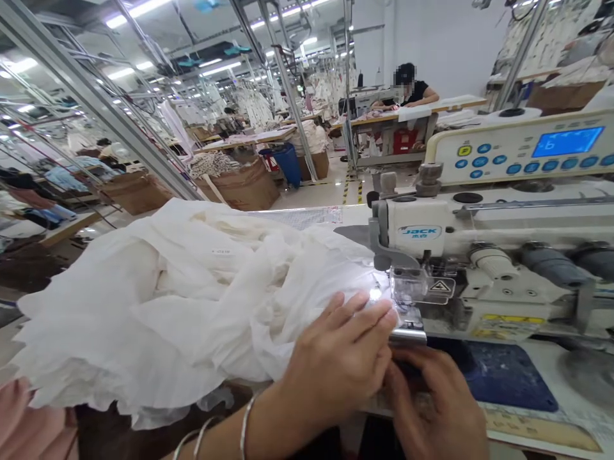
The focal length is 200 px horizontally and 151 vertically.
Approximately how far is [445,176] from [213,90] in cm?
543.9

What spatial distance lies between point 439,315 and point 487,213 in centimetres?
16.3

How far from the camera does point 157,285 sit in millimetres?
435

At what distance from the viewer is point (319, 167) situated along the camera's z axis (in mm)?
2460

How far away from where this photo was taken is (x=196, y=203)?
51.2 centimetres

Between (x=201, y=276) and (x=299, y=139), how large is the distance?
214.4cm

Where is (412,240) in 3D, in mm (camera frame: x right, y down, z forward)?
(93, 12, 174)

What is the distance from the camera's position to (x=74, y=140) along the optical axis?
3.856 metres

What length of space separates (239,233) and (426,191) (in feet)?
1.396

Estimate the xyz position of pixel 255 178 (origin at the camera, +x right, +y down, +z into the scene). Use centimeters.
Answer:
(-46.5, -61.2, 181.1)

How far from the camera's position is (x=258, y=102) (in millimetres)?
3532

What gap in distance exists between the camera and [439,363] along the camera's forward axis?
0.185 metres

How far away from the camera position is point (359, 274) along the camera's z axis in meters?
0.253

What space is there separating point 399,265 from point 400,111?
6.915 feet

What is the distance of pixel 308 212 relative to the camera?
63.2cm

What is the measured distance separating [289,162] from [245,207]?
2.423ft

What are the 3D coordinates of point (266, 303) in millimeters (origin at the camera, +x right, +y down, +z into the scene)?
(-56, 134, 279)

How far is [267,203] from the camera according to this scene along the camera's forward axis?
2.005m
